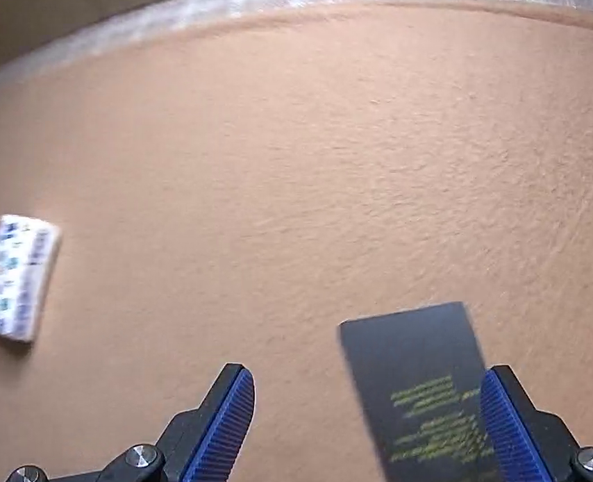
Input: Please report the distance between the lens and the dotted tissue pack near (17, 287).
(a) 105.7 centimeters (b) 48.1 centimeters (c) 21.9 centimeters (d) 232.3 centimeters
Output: c
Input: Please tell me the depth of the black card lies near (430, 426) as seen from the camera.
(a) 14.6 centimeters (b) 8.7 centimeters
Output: a
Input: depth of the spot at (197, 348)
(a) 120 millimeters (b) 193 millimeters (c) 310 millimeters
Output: b
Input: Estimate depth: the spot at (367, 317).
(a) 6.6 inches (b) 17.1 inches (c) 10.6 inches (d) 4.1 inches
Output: a
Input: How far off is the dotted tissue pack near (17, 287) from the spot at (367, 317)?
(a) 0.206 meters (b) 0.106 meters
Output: a
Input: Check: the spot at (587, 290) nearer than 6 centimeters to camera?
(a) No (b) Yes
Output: a
